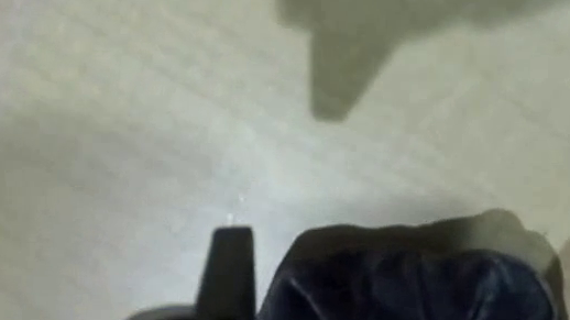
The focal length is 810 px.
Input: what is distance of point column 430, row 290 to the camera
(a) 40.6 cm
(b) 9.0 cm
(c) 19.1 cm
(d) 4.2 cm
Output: c
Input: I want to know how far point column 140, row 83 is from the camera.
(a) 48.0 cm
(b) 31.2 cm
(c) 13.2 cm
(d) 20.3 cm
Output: d
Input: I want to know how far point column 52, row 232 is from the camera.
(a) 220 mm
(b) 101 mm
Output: a
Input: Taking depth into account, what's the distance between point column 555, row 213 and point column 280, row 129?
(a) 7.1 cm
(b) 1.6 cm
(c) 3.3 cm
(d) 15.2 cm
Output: a
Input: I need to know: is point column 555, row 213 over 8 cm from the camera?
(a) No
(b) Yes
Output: b
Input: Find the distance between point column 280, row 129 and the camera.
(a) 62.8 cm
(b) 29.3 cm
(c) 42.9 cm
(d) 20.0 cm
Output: d
